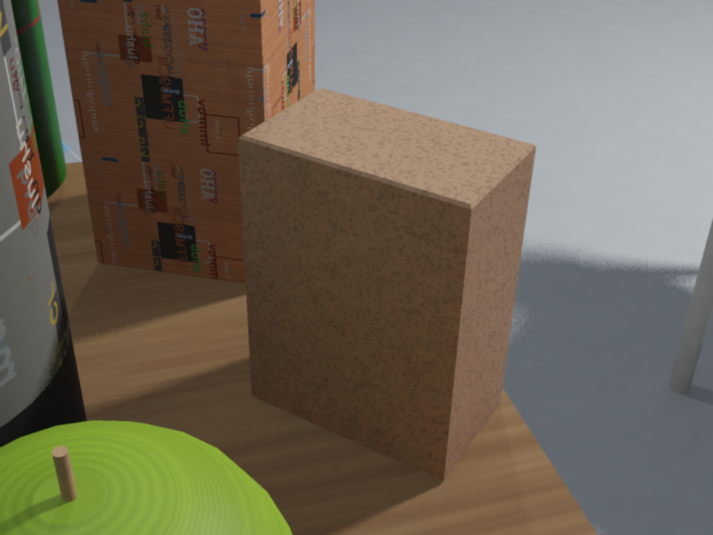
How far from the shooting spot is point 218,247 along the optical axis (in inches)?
13.02

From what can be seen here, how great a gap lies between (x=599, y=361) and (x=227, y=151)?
1.098 m

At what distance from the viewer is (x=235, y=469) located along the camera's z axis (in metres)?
0.178

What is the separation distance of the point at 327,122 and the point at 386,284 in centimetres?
4.6

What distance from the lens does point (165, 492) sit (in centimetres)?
16.0

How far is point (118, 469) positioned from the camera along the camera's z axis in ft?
0.533

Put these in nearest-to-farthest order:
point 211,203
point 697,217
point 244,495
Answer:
point 244,495
point 211,203
point 697,217

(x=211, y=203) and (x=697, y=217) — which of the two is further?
(x=697, y=217)

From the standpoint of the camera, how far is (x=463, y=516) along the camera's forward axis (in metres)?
0.250

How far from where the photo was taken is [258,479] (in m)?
0.260

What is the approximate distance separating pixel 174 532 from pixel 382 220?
9.7 cm

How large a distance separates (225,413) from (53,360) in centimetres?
6.5

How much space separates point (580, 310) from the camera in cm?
142.5

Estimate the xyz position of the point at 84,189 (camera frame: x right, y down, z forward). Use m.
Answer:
(-0.113, -0.032, 0.392)

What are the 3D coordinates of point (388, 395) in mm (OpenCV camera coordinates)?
(9, 34, 255)

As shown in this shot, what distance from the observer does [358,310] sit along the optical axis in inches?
9.67

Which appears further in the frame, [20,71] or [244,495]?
[20,71]

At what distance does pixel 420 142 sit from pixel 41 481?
0.124 metres

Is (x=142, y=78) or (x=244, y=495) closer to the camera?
(x=244, y=495)

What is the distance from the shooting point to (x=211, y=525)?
159 mm

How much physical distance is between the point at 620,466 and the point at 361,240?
1.008 meters

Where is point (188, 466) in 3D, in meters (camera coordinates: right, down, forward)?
(-0.030, 0.035, 0.168)

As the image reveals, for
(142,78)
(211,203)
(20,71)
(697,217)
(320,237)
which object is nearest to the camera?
(20,71)
